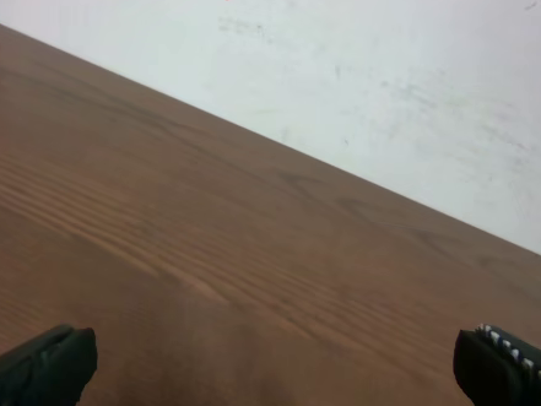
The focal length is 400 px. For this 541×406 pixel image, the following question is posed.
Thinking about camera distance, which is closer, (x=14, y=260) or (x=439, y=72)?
(x=14, y=260)

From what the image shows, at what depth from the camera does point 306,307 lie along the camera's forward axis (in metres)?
0.35

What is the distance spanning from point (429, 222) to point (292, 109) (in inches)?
10.09

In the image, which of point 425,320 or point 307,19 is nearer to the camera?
point 425,320

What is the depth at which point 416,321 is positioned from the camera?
381 mm

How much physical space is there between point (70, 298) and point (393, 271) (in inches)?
12.56

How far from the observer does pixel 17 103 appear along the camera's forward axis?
0.45 metres

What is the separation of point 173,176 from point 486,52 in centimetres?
41.6

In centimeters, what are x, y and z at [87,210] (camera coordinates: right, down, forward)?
(-16.0, 0.7, 35.3)

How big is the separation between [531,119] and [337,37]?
281 millimetres

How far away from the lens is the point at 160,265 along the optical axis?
0.33 meters

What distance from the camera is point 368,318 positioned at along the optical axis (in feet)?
1.19

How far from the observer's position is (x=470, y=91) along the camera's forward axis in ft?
1.71

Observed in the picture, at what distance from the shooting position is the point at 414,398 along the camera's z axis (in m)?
0.31

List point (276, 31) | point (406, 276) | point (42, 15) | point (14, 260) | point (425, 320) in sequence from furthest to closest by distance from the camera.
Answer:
point (42, 15), point (276, 31), point (406, 276), point (425, 320), point (14, 260)

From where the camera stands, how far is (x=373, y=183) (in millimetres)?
605

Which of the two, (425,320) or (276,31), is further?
(276,31)

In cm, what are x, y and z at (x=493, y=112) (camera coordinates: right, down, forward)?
(30.0, -12.2, 52.6)

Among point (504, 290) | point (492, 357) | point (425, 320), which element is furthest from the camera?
point (504, 290)

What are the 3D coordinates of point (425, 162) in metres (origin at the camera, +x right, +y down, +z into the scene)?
(0.225, -0.059, 0.575)

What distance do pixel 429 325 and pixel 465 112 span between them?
0.30 meters

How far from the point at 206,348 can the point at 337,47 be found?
41.8 cm

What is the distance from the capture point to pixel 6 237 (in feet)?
0.98
